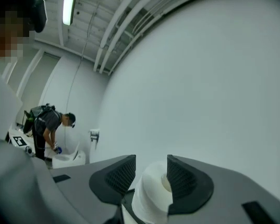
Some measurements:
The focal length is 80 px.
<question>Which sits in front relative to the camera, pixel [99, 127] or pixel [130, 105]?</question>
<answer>Pixel [130, 105].</answer>
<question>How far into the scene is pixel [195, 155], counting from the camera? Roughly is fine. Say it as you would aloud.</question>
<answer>Thirteen centimetres.</answer>
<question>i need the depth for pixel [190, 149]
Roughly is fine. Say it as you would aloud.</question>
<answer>Fourteen centimetres.</answer>
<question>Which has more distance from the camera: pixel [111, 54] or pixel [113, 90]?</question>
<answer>Pixel [111, 54].</answer>
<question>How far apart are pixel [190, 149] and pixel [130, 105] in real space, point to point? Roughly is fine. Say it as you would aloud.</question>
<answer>Thirty-eight centimetres.</answer>
